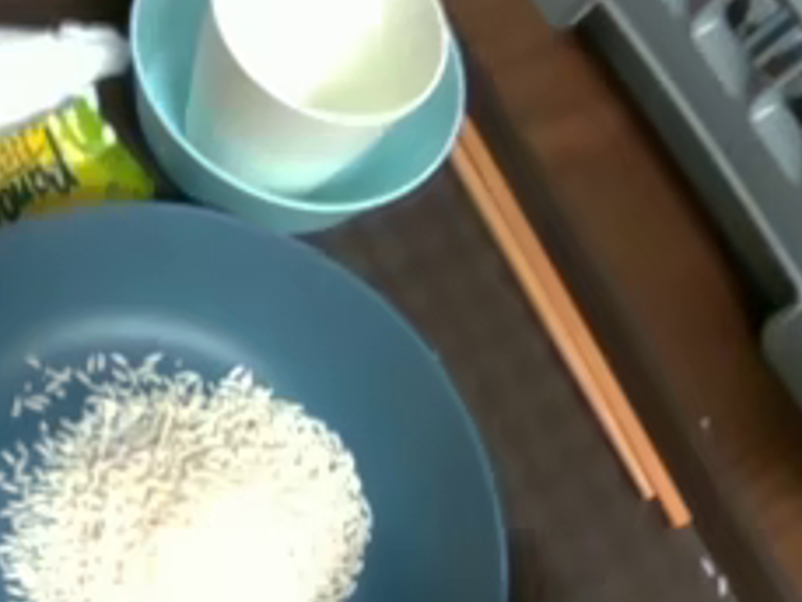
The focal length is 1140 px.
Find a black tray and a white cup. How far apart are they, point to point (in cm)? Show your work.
Black tray: pixel (614, 579), depth ≈ 39.8 cm
White cup: pixel (320, 64), depth ≈ 36.0 cm
Difference across the image ≈ 20.3 cm
Depth difference = 39.8 − 36.0 = 3.8 cm
Distance = √(difference across the image² + depth difference²) = √(20.3² + 3.8²) = 20.7 cm
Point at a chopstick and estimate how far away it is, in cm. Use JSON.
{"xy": [632, 456], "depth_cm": 41.7}
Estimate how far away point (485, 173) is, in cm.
44.6
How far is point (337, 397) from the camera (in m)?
0.374
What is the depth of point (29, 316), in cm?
35.2
